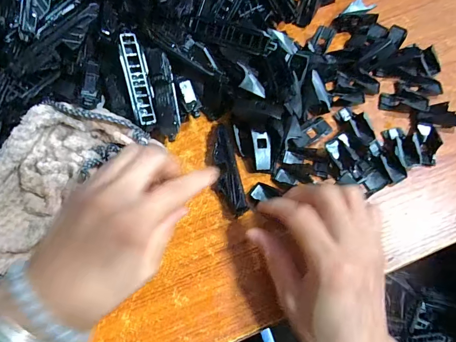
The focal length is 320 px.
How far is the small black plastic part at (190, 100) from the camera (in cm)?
28.6
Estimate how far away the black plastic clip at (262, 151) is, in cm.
27.9
